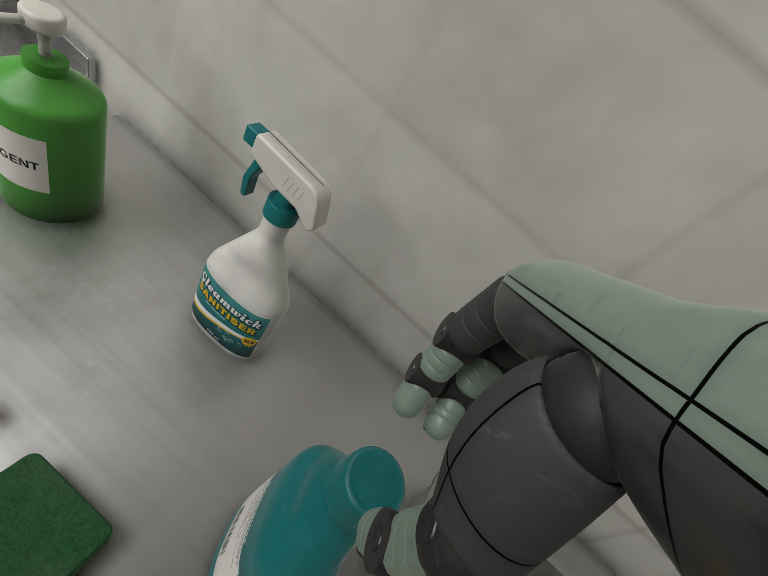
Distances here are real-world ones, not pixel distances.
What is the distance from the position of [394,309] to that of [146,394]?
312 mm

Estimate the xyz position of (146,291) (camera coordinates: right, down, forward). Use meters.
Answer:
(-0.292, 0.004, 0.474)

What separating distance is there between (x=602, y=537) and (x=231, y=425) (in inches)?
21.58

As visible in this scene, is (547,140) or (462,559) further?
(547,140)

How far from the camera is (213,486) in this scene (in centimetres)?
38.8

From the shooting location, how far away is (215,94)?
0.520 metres

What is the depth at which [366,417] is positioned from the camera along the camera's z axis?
1.723ft

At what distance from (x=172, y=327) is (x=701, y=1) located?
57.8 centimetres

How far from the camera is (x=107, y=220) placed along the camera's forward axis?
0.505 m

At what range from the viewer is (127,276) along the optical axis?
0.473 meters

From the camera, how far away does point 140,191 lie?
1.834 ft

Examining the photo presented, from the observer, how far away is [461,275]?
473 mm

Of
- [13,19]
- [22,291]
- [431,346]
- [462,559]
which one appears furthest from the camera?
[22,291]

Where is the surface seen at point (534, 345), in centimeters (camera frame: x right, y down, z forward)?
(4.4, 1.7, 11.2)

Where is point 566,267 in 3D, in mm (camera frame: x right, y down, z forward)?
(58, -7, 123)

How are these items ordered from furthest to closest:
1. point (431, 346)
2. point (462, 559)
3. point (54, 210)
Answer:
point (54, 210) > point (431, 346) > point (462, 559)

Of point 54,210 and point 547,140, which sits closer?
point 547,140

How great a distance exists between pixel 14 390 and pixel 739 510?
49.6cm

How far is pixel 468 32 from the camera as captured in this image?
1.162ft

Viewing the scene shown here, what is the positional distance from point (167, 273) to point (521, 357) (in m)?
0.476

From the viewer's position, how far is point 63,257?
0.448 meters

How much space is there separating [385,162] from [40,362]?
410mm

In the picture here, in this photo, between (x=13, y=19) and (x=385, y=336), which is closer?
(x=13, y=19)
